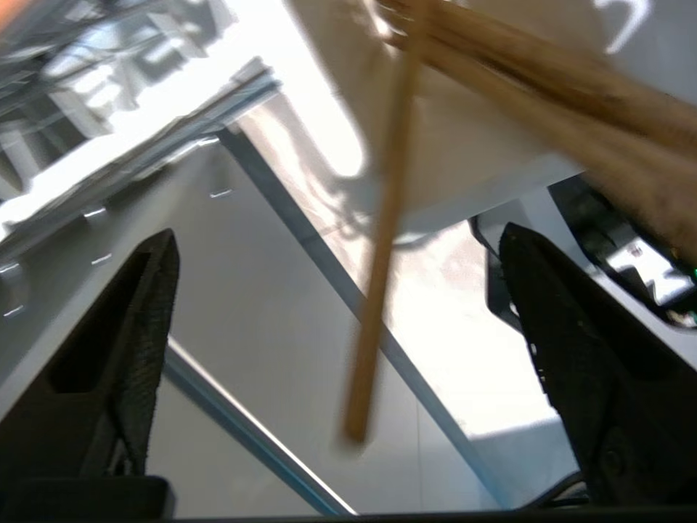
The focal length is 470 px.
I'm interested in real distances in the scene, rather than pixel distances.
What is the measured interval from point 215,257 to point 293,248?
203 millimetres

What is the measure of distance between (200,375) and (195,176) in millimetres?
271

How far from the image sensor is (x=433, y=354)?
1.016 m

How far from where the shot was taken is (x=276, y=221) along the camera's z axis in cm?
73.7

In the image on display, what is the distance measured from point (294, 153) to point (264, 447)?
0.473m

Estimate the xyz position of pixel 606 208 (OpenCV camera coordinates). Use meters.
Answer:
(0.283, -0.058, 0.549)

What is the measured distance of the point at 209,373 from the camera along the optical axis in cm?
46.7

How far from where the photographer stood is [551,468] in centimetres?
120.4

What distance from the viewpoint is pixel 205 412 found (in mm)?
442

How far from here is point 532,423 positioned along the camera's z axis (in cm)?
111.2

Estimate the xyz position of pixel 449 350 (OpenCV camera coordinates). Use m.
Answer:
(0.204, 0.185, 1.006)

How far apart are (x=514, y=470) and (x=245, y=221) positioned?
99.0 cm

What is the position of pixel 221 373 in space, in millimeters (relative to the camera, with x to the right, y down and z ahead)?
(-134, 116, 485)

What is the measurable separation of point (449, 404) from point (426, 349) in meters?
0.187

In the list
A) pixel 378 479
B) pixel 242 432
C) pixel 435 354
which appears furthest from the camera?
pixel 435 354

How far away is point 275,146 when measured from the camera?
2.549 feet

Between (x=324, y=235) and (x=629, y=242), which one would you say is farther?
(x=324, y=235)

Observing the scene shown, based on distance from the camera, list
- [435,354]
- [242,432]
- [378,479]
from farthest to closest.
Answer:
[435,354] → [378,479] → [242,432]

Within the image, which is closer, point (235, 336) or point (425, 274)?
point (235, 336)

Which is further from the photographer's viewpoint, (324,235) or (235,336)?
(324,235)

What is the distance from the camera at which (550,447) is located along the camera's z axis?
115.4 cm

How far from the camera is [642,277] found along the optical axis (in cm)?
58.5

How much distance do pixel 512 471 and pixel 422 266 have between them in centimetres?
68.2
